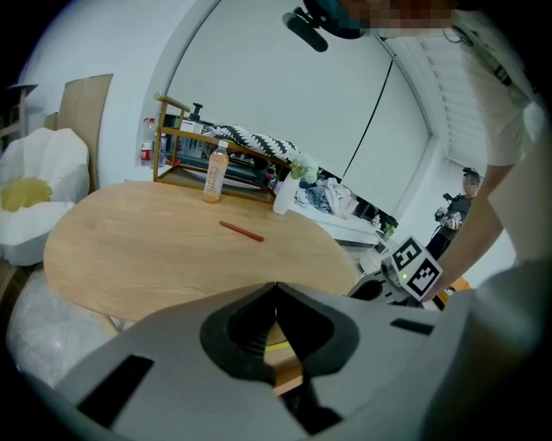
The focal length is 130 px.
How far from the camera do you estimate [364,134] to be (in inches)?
43.60

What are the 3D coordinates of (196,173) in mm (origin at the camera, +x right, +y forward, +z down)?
(-498, 712, -291)

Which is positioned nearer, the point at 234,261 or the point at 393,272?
the point at 393,272

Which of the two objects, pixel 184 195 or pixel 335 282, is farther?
pixel 184 195

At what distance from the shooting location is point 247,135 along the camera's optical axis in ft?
1.48

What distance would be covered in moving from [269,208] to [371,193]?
173.9cm

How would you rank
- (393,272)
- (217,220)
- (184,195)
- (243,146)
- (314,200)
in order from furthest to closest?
(314,200) → (243,146) → (184,195) → (217,220) → (393,272)

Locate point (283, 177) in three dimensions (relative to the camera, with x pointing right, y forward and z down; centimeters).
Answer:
(5.2, 93.9, -31.5)

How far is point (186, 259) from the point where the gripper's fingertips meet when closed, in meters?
0.23

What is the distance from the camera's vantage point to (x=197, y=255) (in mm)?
255

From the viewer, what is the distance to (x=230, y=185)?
829 mm

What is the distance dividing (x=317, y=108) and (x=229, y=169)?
931mm

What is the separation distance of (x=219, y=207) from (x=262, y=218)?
0.17 m

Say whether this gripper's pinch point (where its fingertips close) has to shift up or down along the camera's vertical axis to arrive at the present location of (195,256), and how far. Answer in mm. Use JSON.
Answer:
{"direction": "down", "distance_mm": 25}

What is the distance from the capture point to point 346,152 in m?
1.18

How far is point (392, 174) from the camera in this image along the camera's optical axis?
1.55 m

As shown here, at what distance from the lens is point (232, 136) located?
453 mm

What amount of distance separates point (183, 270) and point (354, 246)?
88.37 inches

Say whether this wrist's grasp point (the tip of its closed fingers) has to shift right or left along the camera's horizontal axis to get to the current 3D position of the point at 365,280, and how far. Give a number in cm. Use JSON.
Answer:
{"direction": "right", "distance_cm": 18.9}

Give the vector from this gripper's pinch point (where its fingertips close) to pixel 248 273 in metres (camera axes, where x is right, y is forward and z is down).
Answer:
(-0.069, 0.162, 0.065)

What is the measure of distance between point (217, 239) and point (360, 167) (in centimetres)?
166.2

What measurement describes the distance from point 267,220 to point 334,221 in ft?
3.62

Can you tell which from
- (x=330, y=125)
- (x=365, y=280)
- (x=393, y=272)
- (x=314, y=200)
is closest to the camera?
(x=393, y=272)

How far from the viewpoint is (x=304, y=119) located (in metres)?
0.91

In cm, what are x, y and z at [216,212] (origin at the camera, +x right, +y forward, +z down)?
(-20.4, 42.4, -2.7)

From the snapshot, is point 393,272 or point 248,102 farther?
point 248,102

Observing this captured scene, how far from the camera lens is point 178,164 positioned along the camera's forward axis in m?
0.65
